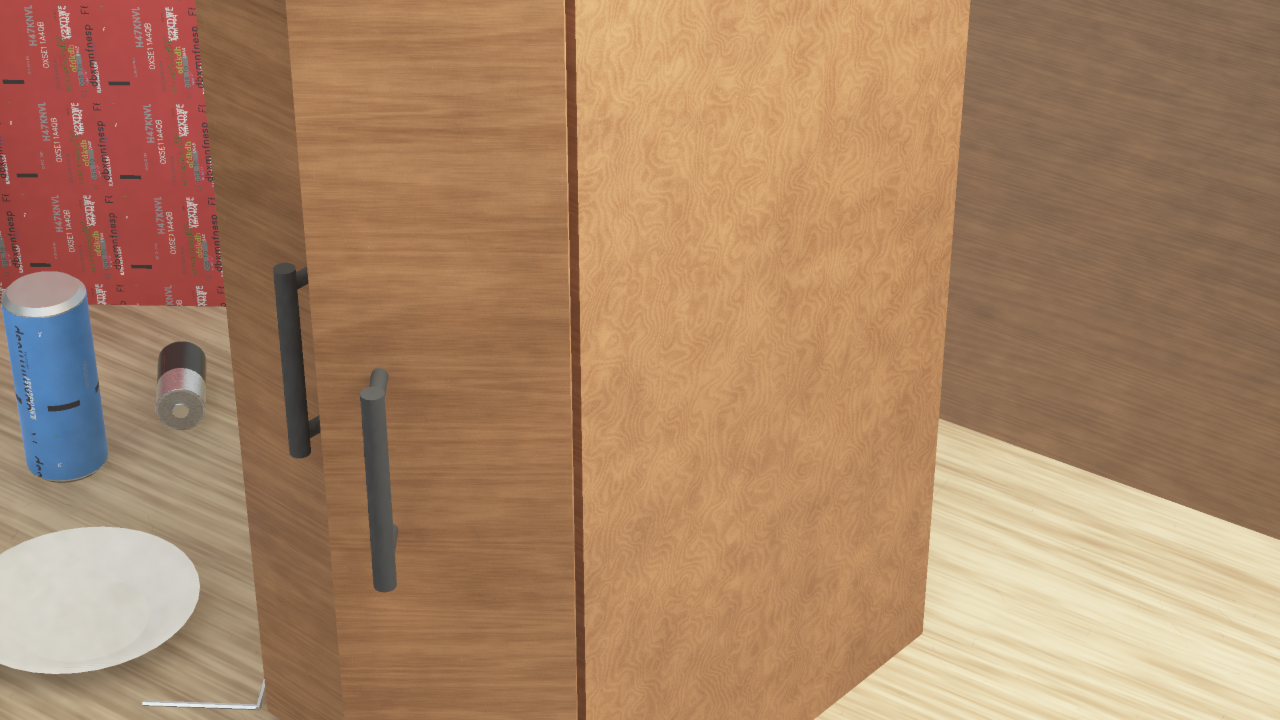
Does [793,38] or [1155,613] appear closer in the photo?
[793,38]

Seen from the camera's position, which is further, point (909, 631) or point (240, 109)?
point (909, 631)

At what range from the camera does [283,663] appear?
144.6 cm

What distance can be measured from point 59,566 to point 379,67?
2.013 feet

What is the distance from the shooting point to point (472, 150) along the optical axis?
1.104 meters

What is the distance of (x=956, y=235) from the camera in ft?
12.006

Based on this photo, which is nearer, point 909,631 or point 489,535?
point 489,535

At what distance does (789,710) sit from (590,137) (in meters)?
0.457

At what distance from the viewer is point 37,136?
1.790 metres

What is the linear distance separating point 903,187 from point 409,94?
13.48 inches

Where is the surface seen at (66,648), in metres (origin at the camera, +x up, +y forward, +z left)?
(-0.172, 1.527, 0.341)

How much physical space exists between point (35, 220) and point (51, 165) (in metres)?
0.048

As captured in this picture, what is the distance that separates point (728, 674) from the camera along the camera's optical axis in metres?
1.384

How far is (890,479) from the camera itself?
1.443m

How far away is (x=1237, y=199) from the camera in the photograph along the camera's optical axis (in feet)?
12.295

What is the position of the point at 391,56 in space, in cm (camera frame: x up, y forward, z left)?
(12.8, 108.0, 10.5)

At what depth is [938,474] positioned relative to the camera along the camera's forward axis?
168.4 centimetres

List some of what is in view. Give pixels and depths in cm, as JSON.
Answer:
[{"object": "plate", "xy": [91, 598], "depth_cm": 156.7}, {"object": "hex key", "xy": [210, 705], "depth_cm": 148.6}]
